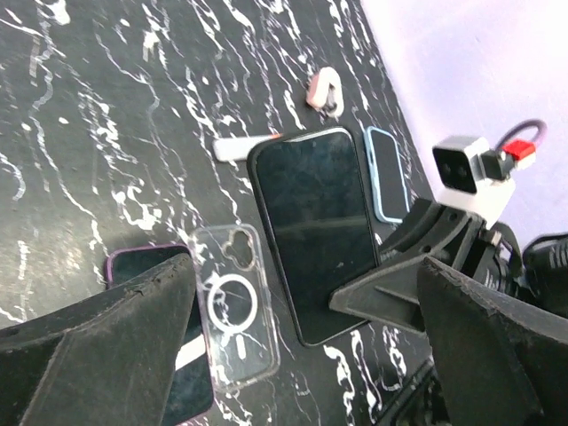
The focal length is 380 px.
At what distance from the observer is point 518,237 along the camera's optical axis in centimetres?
64.8

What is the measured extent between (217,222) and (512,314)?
32.7 centimetres

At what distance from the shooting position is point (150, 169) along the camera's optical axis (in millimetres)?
358

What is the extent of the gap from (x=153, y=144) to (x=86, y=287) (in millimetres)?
141

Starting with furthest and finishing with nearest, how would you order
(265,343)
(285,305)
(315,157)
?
(285,305), (265,343), (315,157)

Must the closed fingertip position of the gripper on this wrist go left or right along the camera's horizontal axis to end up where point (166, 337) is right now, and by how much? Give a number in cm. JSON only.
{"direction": "left", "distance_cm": 4.5}

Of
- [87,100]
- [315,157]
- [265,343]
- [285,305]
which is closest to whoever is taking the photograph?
[315,157]

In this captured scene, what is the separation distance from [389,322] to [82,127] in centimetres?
29.3

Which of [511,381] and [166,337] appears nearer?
[511,381]

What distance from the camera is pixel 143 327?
0.348 feet

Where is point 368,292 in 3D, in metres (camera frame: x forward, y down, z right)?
(0.270, 0.057, 0.061)

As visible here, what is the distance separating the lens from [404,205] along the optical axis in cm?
60.5

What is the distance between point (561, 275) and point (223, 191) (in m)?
0.308

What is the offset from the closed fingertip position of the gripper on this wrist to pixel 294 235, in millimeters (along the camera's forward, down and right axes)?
(100, -4, -1)

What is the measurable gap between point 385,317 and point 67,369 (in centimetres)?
23.8

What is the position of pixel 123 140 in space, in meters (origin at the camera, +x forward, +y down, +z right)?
(0.350, -0.064, -0.141)

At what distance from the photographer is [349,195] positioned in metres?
0.257

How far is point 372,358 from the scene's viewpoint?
48.4cm

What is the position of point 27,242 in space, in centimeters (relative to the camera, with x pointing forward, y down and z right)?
(28.5, 2.1, -18.2)

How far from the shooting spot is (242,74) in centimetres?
46.2

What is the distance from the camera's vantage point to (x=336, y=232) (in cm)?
26.0

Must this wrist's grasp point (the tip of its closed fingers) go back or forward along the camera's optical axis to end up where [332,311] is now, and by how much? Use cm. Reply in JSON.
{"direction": "forward", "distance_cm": 12.1}

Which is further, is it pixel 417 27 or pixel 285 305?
pixel 417 27

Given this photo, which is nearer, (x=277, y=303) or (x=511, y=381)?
(x=511, y=381)

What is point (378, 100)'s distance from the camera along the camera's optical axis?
0.653m

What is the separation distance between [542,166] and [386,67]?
0.322 metres

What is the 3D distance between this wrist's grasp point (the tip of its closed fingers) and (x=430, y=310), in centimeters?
4.9
